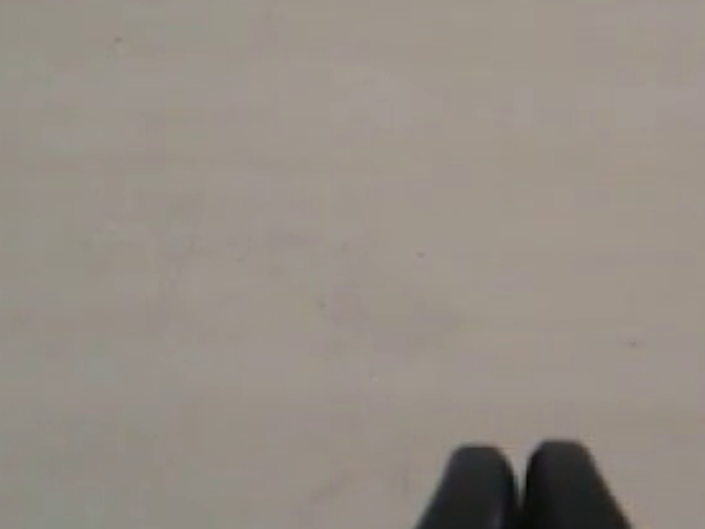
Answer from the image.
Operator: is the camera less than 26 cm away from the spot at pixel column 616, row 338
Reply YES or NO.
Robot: NO
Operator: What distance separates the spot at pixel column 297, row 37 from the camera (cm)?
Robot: roughly 54.6 cm
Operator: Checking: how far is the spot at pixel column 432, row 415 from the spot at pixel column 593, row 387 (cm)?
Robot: roughly 4.8 cm
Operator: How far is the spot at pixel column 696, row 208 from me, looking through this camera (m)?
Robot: roughly 0.436 m
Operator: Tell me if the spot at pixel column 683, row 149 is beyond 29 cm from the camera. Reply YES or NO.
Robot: YES
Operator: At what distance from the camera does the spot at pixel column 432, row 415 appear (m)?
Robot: roughly 0.363 m
